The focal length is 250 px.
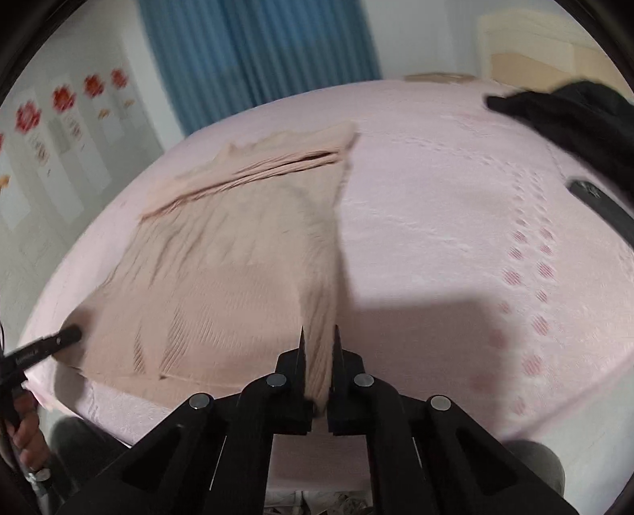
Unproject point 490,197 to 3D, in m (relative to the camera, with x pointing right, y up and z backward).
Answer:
(0.171, 0.062, -0.197)

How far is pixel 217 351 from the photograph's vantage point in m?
0.144

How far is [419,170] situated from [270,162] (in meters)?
0.208

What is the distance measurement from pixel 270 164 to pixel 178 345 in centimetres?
27.6

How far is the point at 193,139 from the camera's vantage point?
1.087 meters

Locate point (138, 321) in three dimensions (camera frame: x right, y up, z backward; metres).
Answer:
(-0.171, -0.058, -0.185)

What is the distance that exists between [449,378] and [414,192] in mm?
180

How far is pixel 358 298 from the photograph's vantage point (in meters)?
0.153

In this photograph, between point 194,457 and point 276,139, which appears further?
point 276,139

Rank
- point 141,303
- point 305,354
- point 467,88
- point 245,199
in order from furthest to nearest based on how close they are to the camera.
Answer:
point 467,88 → point 245,199 → point 141,303 → point 305,354

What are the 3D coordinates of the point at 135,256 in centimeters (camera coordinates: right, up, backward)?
(-25.8, 0.4, -28.5)

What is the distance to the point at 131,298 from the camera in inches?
8.51

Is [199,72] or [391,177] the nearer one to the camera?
[391,177]

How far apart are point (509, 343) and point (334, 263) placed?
0.426 feet

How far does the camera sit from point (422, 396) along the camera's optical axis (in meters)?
0.099

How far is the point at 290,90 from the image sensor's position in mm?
1802

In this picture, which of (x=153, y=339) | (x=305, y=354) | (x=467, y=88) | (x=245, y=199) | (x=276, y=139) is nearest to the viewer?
(x=305, y=354)

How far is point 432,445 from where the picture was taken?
49mm

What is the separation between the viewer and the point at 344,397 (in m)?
0.070

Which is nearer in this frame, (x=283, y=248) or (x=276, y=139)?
(x=283, y=248)

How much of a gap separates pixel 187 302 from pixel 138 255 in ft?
0.598

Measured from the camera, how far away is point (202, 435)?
49 mm

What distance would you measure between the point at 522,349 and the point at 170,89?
107.52 inches
